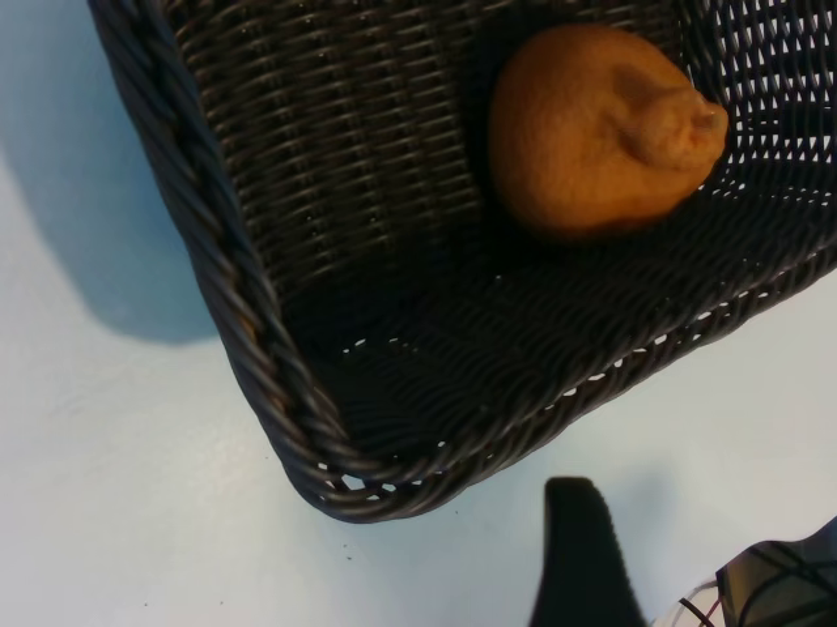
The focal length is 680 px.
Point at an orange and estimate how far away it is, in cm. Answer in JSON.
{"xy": [597, 131], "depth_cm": 17.9}
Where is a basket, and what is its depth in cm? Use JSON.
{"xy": [195, 209], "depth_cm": 12.4}
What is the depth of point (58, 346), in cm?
15.3
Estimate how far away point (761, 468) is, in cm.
29.6
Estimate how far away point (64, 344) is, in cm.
15.4
